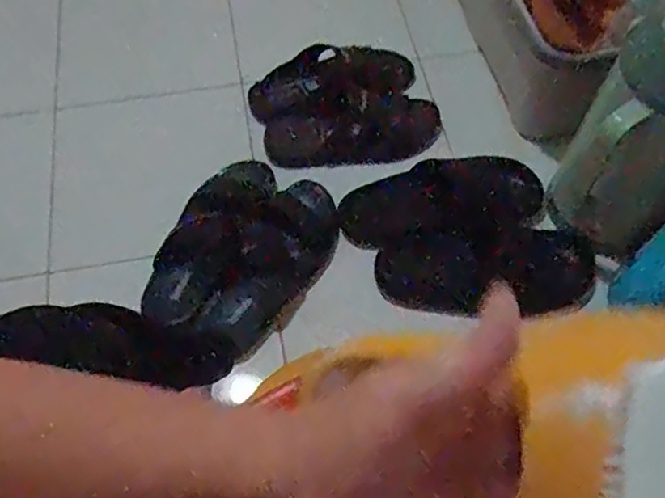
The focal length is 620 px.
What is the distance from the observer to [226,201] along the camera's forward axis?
0.90m

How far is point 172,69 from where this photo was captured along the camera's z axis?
0.96 metres

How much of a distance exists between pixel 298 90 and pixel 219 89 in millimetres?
134

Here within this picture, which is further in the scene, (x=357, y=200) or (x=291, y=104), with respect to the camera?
(x=291, y=104)

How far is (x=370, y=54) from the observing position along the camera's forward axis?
1.00 meters

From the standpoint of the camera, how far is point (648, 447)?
0.20 meters

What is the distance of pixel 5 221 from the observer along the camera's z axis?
863 millimetres

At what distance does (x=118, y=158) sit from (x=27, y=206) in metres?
0.16

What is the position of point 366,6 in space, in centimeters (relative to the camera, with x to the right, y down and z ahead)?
(7.2, -50.6, 130.4)

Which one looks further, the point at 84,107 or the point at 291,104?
the point at 291,104

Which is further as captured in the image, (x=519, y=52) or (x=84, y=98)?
(x=519, y=52)

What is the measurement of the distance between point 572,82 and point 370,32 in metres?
0.54

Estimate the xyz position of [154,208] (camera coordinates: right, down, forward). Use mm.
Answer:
(-299, -67, 1047)

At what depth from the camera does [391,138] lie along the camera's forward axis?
99.3 cm

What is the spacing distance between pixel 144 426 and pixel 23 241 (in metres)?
0.70

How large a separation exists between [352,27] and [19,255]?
810 millimetres

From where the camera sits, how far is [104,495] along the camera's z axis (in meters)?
0.29

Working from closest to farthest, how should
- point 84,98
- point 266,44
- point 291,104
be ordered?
point 84,98
point 291,104
point 266,44

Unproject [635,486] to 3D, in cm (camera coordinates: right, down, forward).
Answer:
(9.5, 7.4, 19.5)

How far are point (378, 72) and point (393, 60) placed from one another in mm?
32

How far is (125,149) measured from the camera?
0.97 m

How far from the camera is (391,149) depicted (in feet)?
3.26

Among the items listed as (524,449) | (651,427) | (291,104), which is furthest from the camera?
(291,104)
